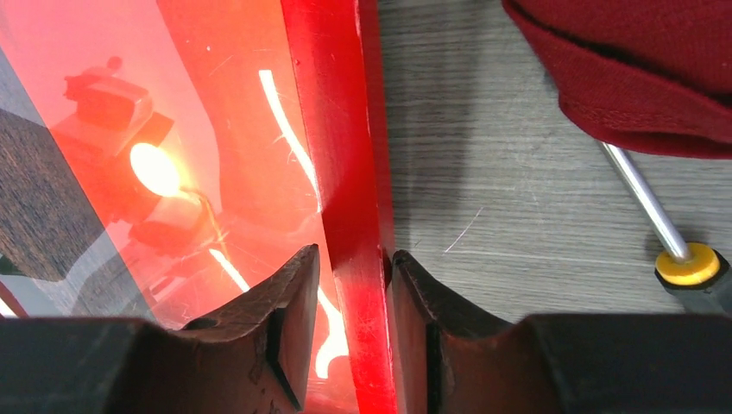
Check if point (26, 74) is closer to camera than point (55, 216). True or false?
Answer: true
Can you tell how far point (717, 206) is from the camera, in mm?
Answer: About 128 millimeters from the camera.
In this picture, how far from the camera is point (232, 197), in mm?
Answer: It's 173 millimeters away.
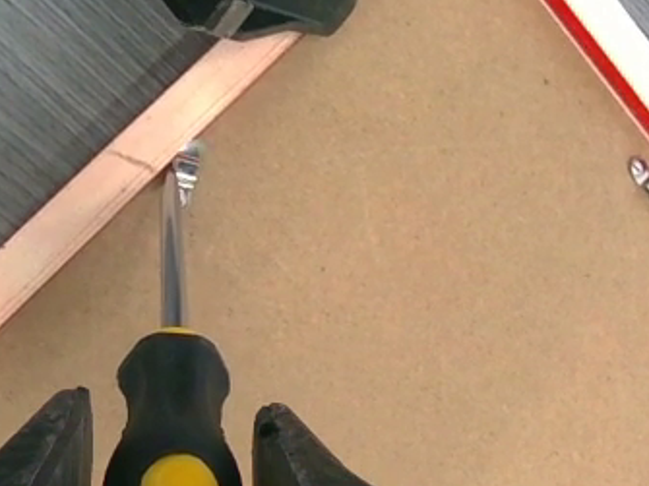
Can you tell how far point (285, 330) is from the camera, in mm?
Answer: About 264 millimeters from the camera.
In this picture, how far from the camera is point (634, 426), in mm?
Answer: It's 311 millimeters away.
